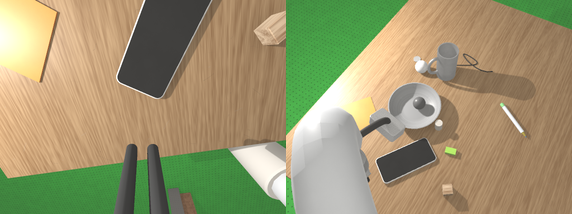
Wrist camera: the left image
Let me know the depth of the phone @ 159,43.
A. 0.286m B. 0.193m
B. 0.193m
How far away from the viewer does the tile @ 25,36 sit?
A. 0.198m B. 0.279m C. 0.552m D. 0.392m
A. 0.198m
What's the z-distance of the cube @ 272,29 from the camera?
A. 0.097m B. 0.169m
B. 0.169m
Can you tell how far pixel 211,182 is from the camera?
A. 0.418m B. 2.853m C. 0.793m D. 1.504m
D. 1.504m
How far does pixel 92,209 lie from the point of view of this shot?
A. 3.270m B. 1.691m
B. 1.691m
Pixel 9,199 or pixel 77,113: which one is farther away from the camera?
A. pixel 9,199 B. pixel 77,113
A. pixel 9,199
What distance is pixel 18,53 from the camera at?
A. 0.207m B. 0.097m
A. 0.207m
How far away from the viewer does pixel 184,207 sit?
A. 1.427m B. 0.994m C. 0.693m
A. 1.427m
